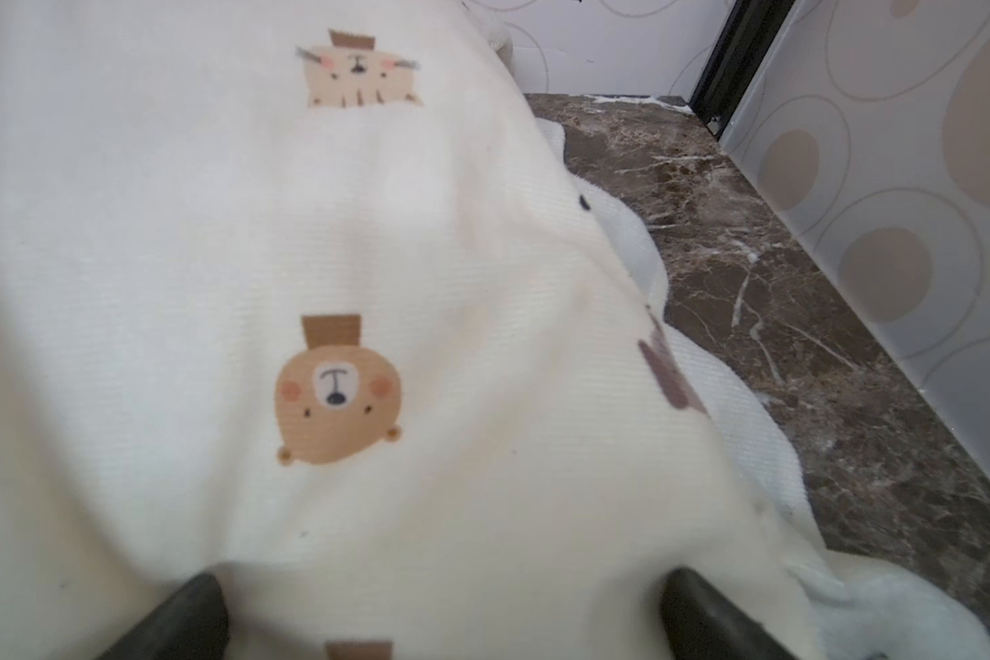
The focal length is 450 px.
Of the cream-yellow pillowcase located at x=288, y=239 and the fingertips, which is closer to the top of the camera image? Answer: the cream-yellow pillowcase located at x=288, y=239
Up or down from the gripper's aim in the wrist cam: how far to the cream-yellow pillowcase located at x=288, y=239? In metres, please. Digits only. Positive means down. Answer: -0.062
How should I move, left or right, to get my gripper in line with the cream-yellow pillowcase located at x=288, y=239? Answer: left
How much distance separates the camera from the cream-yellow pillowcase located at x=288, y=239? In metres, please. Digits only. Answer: 0.098
